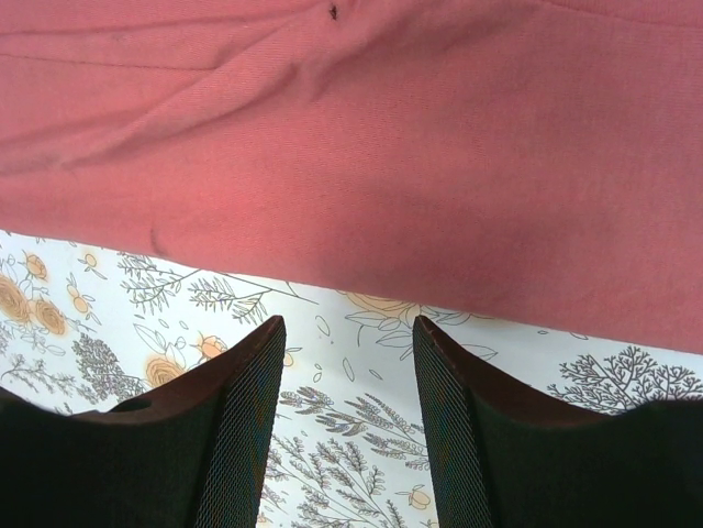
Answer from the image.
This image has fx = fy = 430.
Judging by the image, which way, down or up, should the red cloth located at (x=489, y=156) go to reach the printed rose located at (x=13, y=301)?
Down.
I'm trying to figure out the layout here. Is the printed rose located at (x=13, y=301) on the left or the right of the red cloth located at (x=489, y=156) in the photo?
Left.
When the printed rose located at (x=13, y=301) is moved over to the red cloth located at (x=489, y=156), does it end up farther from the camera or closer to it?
Closer.
